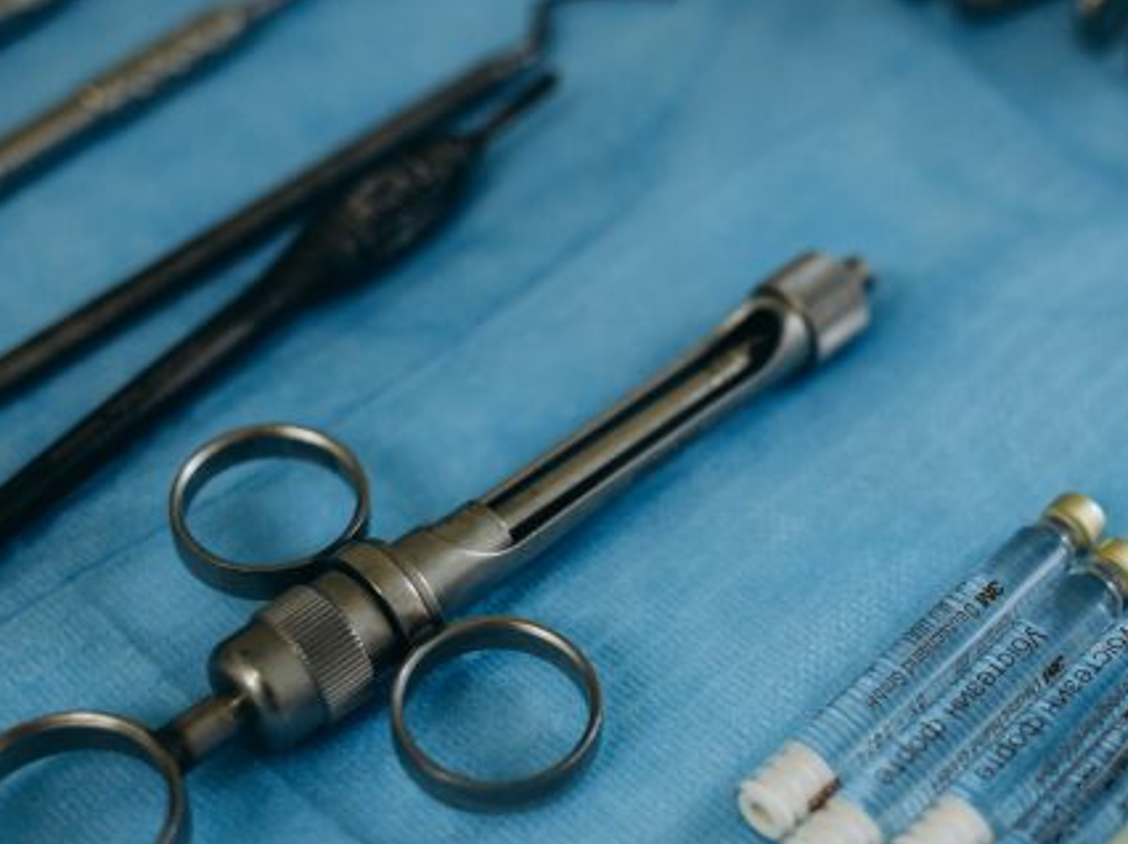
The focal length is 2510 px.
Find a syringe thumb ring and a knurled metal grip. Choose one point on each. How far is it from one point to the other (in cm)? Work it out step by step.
Syringe thumb ring: pixel (43, 750), depth ≈ 30.5 cm
Knurled metal grip: pixel (324, 646), depth ≈ 30.5 cm
Offset in the image plane ≈ 3.6 cm
Depth offset = 30.5 - 30.5 = 0.0 cm
Straight-line distance = √(offset in the image plane² + depth offset²) = √(3.6² + 0.0²) = 3.6 cm
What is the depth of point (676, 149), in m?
0.405
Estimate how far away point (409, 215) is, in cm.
37.5
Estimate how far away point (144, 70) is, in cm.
40.1
